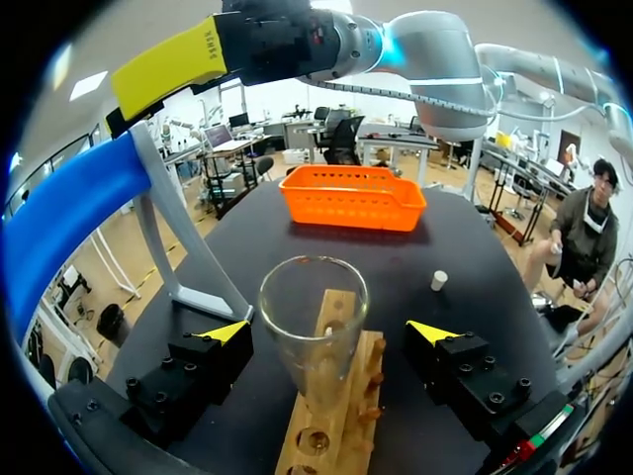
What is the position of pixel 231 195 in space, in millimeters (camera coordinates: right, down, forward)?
(-1159, -636, 2320)

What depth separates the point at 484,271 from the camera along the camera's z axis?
309 millimetres

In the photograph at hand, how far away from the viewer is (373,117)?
4179 mm

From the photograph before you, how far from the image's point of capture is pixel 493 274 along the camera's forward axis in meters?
0.300

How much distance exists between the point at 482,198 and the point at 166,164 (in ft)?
14.297

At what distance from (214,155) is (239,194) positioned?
2.813ft

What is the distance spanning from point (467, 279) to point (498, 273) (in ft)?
0.288

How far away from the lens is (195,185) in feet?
10.576

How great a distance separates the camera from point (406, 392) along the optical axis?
17.8 cm

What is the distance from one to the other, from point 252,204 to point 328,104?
191.50 inches

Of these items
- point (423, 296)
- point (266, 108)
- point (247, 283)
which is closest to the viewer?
point (423, 296)

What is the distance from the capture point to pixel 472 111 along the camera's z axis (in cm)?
15.3

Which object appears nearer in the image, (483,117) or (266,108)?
(483,117)

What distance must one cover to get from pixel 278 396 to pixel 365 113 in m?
5.257

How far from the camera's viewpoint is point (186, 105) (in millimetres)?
3391

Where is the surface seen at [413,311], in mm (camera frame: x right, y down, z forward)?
(120, 88, 265)

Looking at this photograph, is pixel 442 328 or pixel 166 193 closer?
pixel 166 193

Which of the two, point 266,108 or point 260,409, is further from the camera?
point 266,108

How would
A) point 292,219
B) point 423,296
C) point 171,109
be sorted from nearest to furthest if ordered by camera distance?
point 423,296
point 292,219
point 171,109

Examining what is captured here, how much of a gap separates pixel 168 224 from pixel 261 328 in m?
0.173

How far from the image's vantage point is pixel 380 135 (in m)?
1.539

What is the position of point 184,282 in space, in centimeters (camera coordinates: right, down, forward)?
(-26.2, 6.4, 31.8)

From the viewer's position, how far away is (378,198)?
36.7 cm
